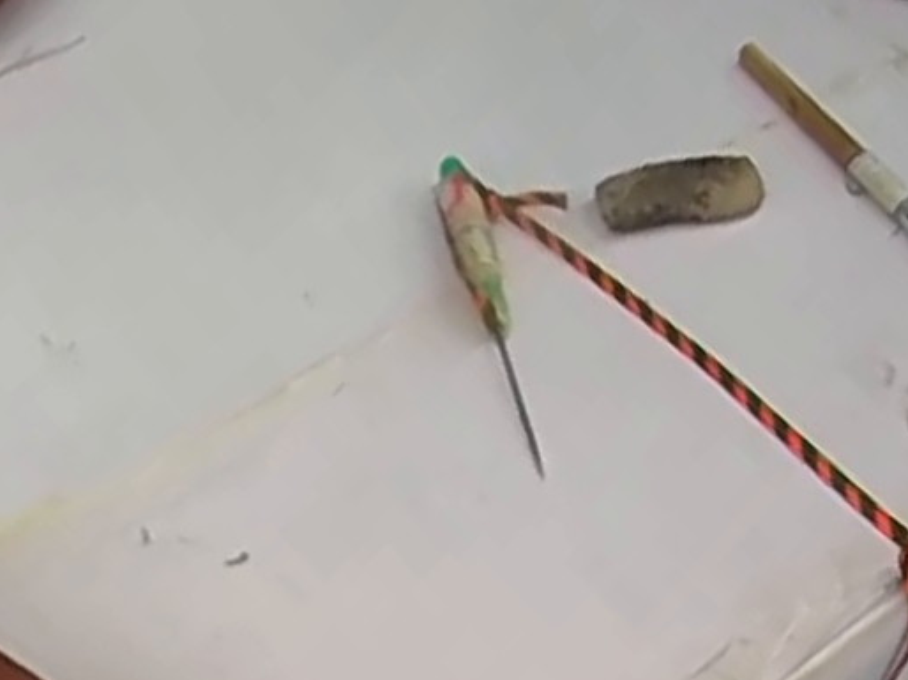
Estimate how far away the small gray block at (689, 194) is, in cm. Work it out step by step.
Edge pixels: (596, 203), (764, 184)
Real size ≈ 5.3 cm
Size in pixels = √((764 - 596)² + (203 - 184)²) = 169 px
Focal length ≈ 1380 px
Depth = focal length · real size / size in pixels = 1380 · 5.3 / 169 = 43.3 cm
